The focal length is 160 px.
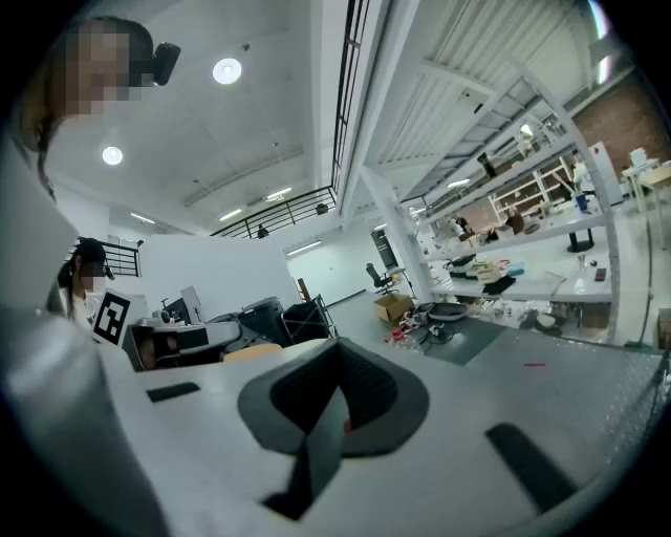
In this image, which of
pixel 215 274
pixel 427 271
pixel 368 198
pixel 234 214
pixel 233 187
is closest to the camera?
pixel 427 271

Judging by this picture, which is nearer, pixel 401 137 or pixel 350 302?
pixel 401 137

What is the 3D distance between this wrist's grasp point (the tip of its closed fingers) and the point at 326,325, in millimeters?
1988

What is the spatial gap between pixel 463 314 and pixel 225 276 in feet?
11.679

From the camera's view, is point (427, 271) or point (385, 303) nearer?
point (427, 271)

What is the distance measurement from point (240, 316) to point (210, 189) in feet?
20.180

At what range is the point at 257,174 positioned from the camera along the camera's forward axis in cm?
560.2

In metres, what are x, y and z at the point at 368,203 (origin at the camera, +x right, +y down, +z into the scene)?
(0.904, -1.781, 4.639)

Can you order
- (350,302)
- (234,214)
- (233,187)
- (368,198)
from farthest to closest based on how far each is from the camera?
(234,214)
(233,187)
(350,302)
(368,198)

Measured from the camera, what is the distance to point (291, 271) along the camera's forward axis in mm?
5629

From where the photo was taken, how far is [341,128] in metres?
2.487

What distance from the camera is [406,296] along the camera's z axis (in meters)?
2.225

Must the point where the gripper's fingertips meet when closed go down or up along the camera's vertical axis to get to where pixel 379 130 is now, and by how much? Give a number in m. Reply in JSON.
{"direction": "up", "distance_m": 1.611}

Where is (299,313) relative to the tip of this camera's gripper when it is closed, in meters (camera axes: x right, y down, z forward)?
(-0.500, 0.599, 1.832)

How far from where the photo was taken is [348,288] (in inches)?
224.21

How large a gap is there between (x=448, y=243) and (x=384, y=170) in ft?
6.554

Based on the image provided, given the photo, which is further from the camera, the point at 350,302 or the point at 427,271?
the point at 350,302

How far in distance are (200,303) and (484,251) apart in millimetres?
4024

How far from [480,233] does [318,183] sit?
6.385m

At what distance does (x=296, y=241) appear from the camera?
481.4cm

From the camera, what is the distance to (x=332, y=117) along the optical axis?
135.20 inches

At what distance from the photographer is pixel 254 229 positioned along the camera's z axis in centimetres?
454.4

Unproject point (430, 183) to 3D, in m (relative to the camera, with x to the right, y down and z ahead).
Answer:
(1.137, -0.985, 1.692)

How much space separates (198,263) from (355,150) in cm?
336.4

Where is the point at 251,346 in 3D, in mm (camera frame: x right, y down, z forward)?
(-809, 779, 1248)

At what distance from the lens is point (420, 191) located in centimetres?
189.6

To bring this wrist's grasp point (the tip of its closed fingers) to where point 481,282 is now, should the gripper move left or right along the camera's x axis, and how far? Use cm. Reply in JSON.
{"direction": "right", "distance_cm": 138.9}
